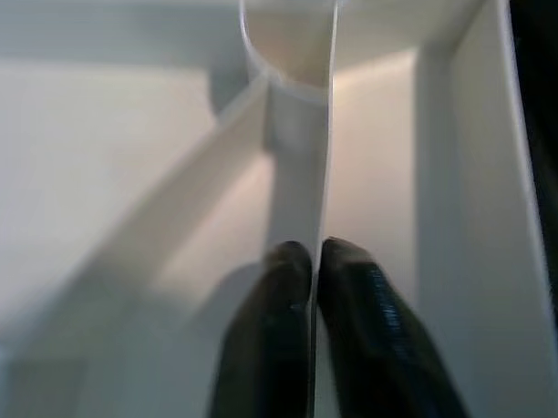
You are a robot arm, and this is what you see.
Input: How much distance separates the camera from the spot at pixel (x=151, y=327)?
Output: 11.6 centimetres
Input: Find the difference in distance from the camera, the spot at pixel (x=251, y=203) versus the spot at pixel (x=380, y=318).
Output: 7.2 centimetres
Input: camera to the spot at pixel (x=421, y=336) distance pls
Output: 6.3 centimetres
Input: So is the spot at pixel (x=400, y=259) further from the camera than 20 centimetres, would you say? True or false?
Output: false
